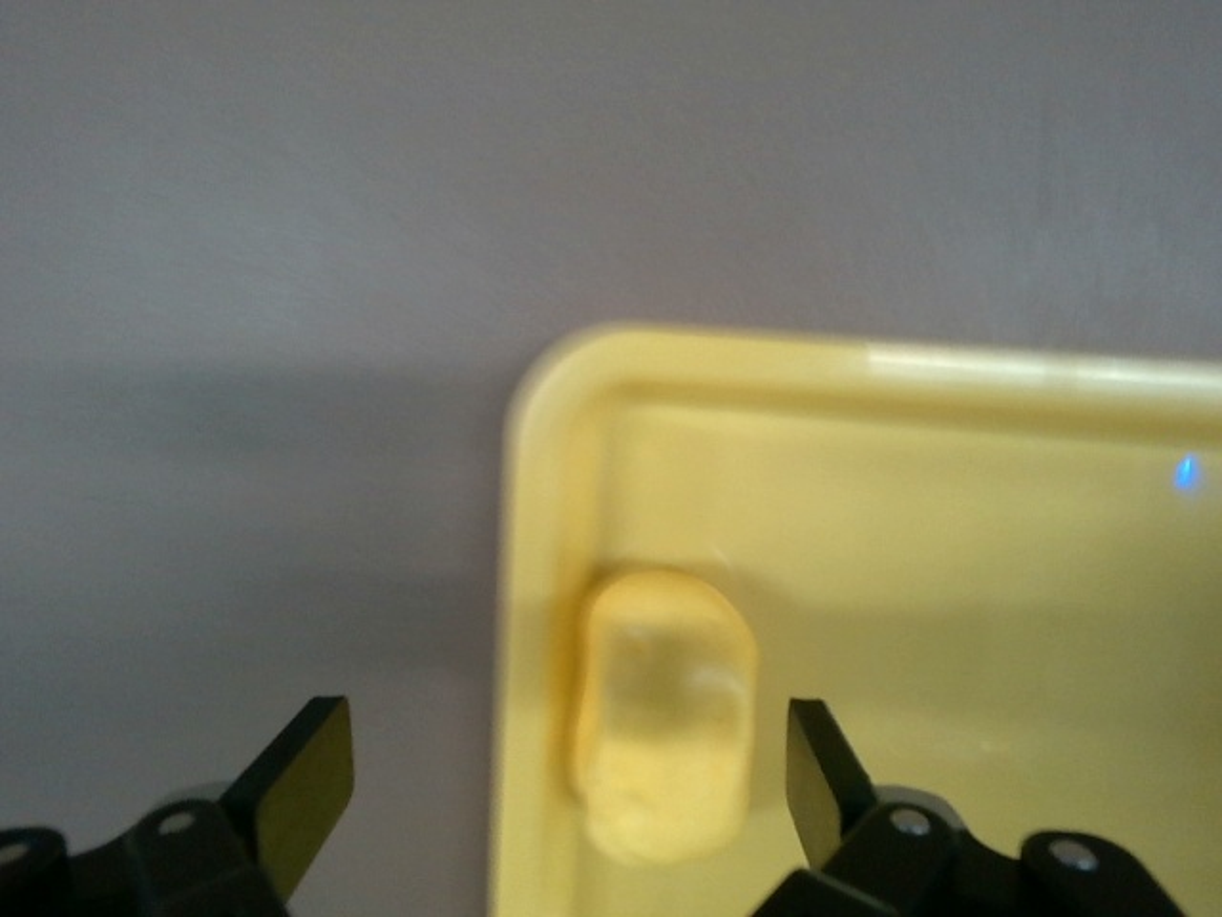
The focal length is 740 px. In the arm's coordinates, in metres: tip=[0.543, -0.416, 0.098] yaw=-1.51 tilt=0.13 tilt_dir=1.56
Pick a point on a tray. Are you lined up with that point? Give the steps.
Tray: pixel (961, 543)
Spot straight below the gripper: (614, 645)
Error right in the picture ~ 0.114 m
Error up in the picture ~ 0.028 m
Picture right, in the arm's axes = (cos(yaw), sin(yaw)) = (cos(-1.51), sin(-1.51)) = (0.061, -0.998)
Picture up, in the arm's axes = (-sin(yaw), cos(yaw)) = (0.998, 0.061)
Move = error right * picture right + error up * picture up = 0.114 * (0.061, -0.998) + 0.028 * (0.998, 0.061) = (0.035, -0.112) m
Target = tip + move = (0.543, -0.416) + (0.035, -0.112) = (0.578, -0.528) m
Distance to move = sqrt(0.035**2 + (-0.112)**2) = 0.117 m
Lined up (within 0.02 m)? 0.117 >= 0.02, so no
